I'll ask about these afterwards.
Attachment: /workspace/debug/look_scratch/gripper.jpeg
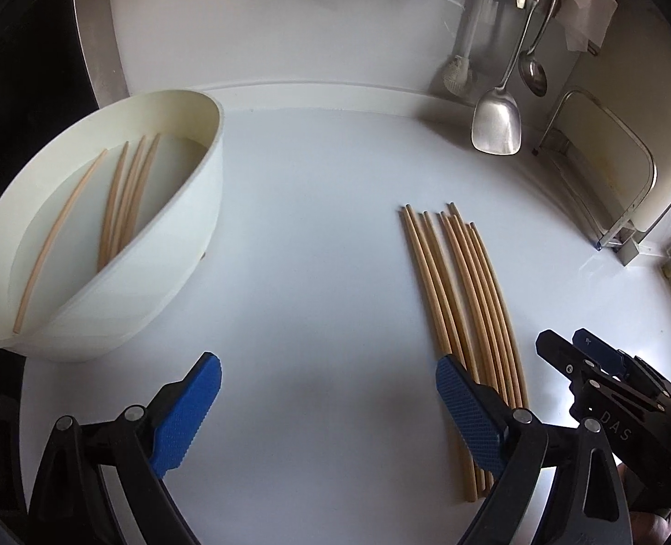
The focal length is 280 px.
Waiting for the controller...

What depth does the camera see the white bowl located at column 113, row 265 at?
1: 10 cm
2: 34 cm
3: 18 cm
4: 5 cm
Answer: 1
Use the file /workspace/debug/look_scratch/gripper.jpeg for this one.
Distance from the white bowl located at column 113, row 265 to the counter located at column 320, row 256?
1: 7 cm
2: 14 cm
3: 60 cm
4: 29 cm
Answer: 2
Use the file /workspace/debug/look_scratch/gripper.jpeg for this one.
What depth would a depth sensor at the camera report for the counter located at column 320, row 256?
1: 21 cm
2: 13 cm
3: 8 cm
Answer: 1
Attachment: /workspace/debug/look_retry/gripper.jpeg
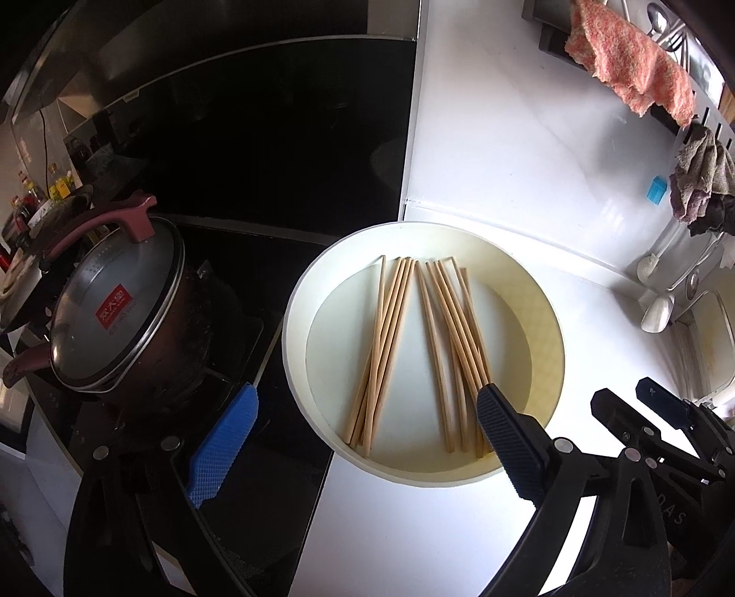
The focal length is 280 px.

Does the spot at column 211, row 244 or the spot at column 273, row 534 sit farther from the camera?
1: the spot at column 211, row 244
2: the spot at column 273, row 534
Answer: 1
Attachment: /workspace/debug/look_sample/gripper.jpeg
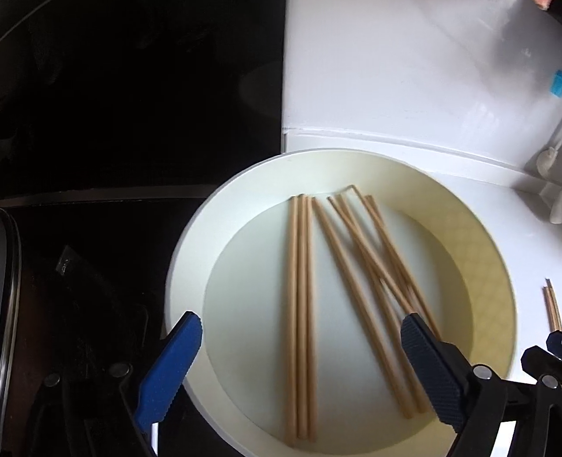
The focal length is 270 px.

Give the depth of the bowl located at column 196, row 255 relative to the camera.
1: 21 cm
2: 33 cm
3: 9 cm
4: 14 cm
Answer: 1
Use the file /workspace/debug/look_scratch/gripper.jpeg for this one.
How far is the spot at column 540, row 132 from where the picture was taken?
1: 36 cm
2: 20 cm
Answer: 1
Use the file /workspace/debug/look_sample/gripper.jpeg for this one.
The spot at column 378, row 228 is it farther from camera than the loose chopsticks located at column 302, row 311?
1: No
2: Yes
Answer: 2
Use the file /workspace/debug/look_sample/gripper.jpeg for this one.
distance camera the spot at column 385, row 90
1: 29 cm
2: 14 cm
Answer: 1
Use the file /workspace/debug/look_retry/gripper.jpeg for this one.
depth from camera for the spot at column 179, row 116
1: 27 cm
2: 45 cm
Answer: 1
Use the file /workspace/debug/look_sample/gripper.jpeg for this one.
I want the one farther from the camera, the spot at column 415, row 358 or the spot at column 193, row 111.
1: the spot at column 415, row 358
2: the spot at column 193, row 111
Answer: 2
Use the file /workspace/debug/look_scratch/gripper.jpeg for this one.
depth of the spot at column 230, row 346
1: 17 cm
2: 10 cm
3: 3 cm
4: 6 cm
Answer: 1
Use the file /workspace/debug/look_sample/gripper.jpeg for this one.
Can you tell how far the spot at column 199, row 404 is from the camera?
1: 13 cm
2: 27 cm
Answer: 1
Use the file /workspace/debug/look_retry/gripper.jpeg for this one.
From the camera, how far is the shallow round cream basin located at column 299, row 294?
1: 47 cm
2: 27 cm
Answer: 2
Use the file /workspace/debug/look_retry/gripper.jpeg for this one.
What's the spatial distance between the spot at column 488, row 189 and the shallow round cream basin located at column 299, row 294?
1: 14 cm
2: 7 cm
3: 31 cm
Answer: 3
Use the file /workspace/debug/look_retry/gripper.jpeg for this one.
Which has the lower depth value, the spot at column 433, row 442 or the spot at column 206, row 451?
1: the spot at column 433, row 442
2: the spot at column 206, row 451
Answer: 2
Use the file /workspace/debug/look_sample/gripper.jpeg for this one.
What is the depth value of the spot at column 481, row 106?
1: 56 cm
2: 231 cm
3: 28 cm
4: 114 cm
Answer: 3
